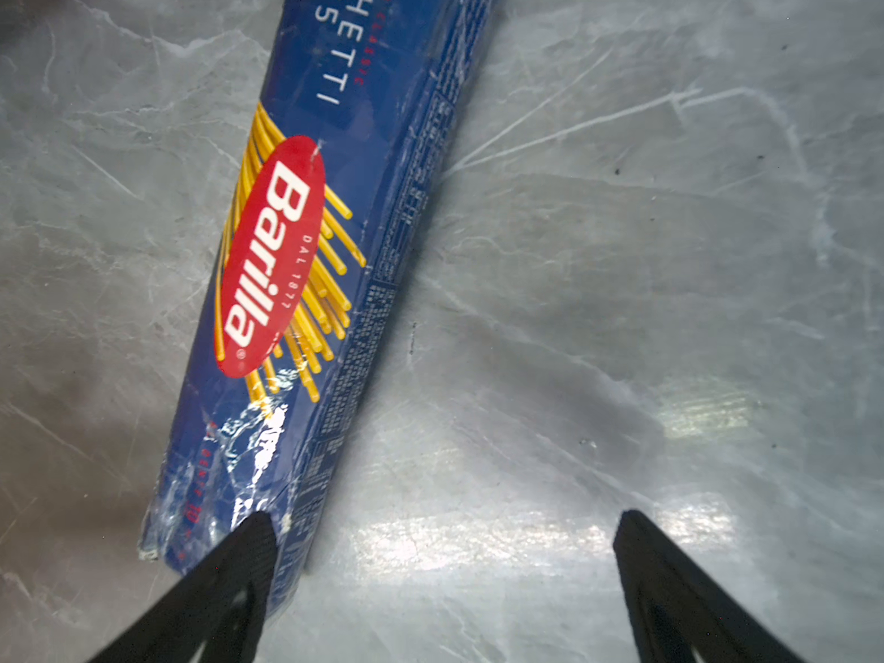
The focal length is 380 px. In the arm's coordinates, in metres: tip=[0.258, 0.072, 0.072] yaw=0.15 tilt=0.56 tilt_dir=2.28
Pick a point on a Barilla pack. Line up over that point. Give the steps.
Barilla pack: pixel (375, 48)
Where the gripper would land: (495, 446)
Offset right in the image ≈ -0.033 m
Offset up in the image ≈ 0.134 m
Image right, in the arm's axes = (cos(yaw), sin(yaw)) = (cos(0.15), sin(0.15)) = (0.989, 0.149)
Image up, in the arm's axes = (-sin(yaw), cos(yaw)) = (-0.149, 0.989)
Move = offset right × image right + offset up × image up = -0.033 × (0.989, 0.149) + 0.134 × (-0.149, 0.989) = (-0.053, 0.128) m
Goal = tip + move = (0.258, 0.072) + (-0.053, 0.128) = (0.205, 0.200) m
Distance to move = √((-0.053)² + 0.128²) = 0.139 m
Already lined up (within 0.02 m)? 0.139 ≥ 0.02, so no
